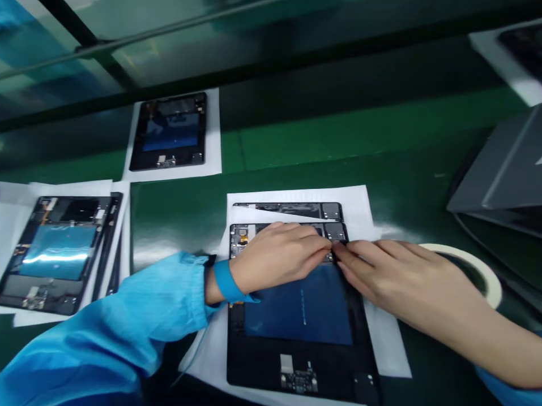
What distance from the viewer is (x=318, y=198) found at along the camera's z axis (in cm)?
28.3

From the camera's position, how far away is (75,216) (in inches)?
12.26

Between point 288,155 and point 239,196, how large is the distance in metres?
0.127

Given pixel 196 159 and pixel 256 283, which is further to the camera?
pixel 196 159

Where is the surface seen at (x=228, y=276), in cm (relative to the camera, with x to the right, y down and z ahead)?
(-4.8, 11.0, 19.9)

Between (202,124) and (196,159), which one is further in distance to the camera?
(202,124)

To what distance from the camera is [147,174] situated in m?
0.315

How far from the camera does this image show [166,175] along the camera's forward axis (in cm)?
31.1

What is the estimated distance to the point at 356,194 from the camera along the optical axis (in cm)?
28.1

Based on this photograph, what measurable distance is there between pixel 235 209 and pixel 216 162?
125mm

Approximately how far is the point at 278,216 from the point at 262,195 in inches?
1.96

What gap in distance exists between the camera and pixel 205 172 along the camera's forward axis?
0.311m

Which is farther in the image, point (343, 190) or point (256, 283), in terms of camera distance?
point (343, 190)

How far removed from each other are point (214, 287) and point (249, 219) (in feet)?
0.407

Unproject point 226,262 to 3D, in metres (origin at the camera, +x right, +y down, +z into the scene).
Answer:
(-0.054, 0.096, 0.216)

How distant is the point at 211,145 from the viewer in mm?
337

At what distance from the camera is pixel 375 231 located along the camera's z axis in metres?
0.267

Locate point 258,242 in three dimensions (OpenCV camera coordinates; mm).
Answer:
(-15, 62, 215)

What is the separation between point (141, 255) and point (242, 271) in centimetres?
18.8

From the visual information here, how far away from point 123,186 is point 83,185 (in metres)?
0.077

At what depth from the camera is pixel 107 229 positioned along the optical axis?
262mm
